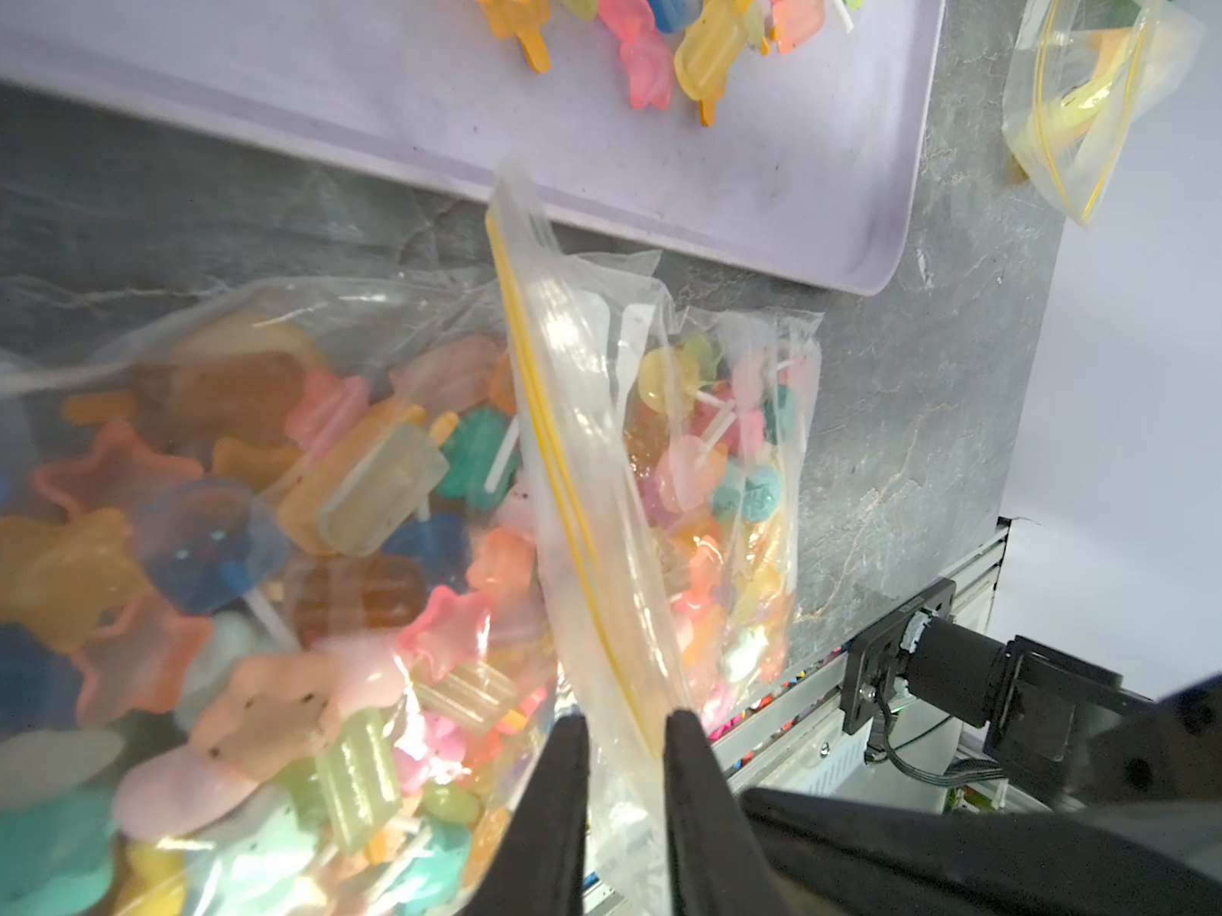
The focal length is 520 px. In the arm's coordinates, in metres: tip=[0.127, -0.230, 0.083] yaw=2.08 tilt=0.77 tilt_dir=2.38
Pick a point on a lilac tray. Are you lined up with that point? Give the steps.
Lilac tray: pixel (387, 87)
Where the gripper would land if lowered straight down: (500, 644)
Offset right in the picture ≈ -0.006 m
Offset up in the picture ≈ 0.114 m
Picture right, in the arm's axes = (cos(yaw), sin(yaw)) = (cos(2.08), sin(2.08)) = (-0.487, 0.873)
Picture up, in the arm's axes = (-sin(yaw), cos(yaw)) = (-0.873, -0.487)
Move = offset right · picture right + offset up · picture up = -0.006 · (-0.487, 0.873) + 0.114 · (-0.873, -0.487) = (-0.097, -0.061) m
Goal = tip + move = (0.127, -0.230) + (-0.097, -0.061) = (0.030, -0.291) m
Length of the move = √((-0.097)² + (-0.061)²) = 0.115 m
Lined up (within 0.02 m)? 0.115 ≥ 0.02, so no
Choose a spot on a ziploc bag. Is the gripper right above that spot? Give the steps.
Ziploc bag: pixel (1106, 55)
Where the gripper would land if lowered straight down: (500, 644)
Offset right in the picture ≈ 0.398 m
Offset up in the picture ≈ 0.205 m
Picture right, in the arm's axes = (cos(yaw), sin(yaw)) = (cos(2.08), sin(2.08)) = (-0.487, 0.873)
Picture up, in the arm's axes = (-sin(yaw), cos(yaw)) = (-0.873, -0.487)
Move = offset right · picture right + offset up · picture up = 0.398 · (-0.487, 0.873) + 0.205 · (-0.873, -0.487) = (-0.373, 0.248) m
Goal = tip + move = (0.127, -0.230) + (-0.373, 0.248) = (-0.246, 0.018) m
Length of the move = √((-0.373)² + 0.248²) = 0.448 m
Lined up (within 0.02 m)? 0.448 ≥ 0.02, so no
